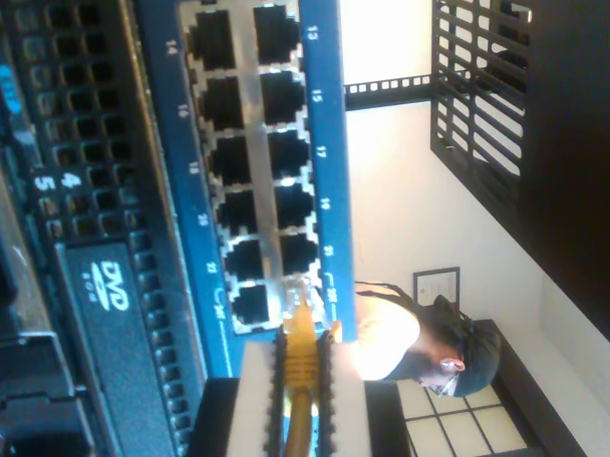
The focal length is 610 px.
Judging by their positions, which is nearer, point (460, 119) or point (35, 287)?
point (35, 287)

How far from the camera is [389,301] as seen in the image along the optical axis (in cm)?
202.0

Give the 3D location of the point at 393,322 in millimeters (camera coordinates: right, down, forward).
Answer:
(275, 291, 1897)

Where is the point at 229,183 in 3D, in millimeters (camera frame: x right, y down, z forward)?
(-19, -11, 151)

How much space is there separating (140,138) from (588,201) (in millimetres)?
270

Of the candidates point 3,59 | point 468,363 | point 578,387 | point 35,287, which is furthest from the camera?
point 578,387

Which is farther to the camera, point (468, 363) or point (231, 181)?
point (468, 363)

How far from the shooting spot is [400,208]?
10.732 feet

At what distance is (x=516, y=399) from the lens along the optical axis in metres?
3.758

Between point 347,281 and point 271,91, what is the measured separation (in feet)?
0.186

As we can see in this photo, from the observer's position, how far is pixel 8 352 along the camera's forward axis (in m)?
0.149

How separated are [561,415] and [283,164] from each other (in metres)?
3.677

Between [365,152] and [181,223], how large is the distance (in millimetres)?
2973

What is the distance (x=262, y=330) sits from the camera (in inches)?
6.74

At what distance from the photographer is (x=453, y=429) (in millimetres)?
3573

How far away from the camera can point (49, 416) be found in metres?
0.160

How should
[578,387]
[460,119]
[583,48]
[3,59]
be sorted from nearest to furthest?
[3,59] → [583,48] → [460,119] → [578,387]

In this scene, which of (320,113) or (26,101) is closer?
(26,101)

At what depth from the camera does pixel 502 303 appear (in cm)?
381.0

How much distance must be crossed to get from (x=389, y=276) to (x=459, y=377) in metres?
1.604

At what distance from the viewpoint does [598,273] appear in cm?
32.7

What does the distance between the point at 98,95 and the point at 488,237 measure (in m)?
3.553

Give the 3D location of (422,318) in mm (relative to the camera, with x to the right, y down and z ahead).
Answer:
(384, 293, 1995)
